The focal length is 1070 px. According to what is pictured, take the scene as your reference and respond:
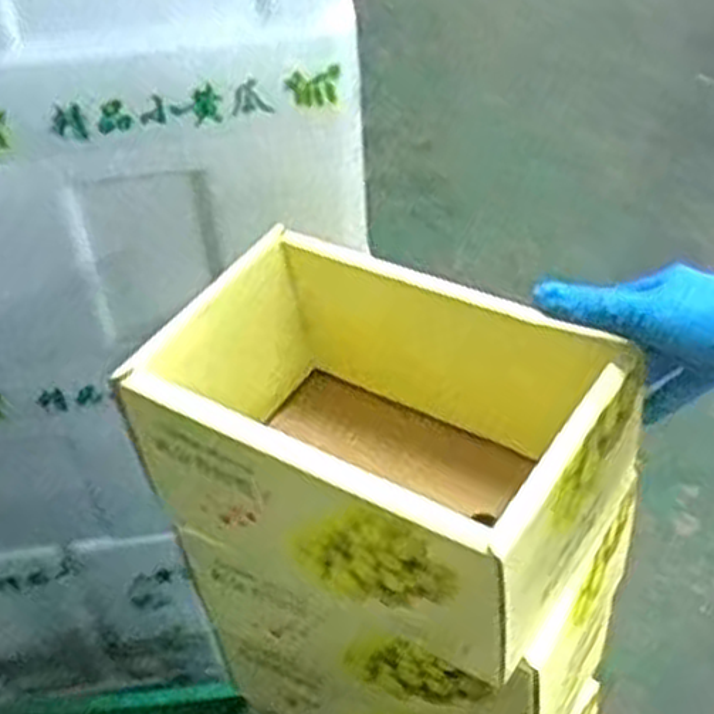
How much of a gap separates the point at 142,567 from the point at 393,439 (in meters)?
0.40

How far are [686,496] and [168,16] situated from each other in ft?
4.20

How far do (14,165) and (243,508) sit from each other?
27.7 centimetres

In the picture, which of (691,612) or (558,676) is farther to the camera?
(691,612)

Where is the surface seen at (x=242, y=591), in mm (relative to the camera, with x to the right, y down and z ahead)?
(-66, 135, 612)

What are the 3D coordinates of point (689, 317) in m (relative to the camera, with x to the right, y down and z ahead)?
(0.146, -0.017, 0.469)

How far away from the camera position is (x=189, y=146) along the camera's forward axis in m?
0.68

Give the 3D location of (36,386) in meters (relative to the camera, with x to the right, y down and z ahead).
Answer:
(-0.238, 0.023, 0.803)

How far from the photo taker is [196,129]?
66.7 cm

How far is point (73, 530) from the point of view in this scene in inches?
35.91

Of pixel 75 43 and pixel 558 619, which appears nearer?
pixel 558 619

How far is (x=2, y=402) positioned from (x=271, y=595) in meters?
0.32

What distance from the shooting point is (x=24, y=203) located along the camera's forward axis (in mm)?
690

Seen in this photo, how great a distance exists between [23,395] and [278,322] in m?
0.28

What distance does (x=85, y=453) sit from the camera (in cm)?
85.5

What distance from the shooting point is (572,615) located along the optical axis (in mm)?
544

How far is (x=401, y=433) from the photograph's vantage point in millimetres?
631

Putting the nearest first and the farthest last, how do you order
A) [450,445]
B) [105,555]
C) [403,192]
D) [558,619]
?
[558,619]
[450,445]
[105,555]
[403,192]

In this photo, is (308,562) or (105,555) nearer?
(308,562)

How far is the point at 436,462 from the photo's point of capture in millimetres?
615

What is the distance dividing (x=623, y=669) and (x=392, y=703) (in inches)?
36.69

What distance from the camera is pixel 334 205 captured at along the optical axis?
2.335ft

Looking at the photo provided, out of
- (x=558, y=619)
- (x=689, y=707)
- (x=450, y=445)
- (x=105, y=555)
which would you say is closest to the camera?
(x=558, y=619)
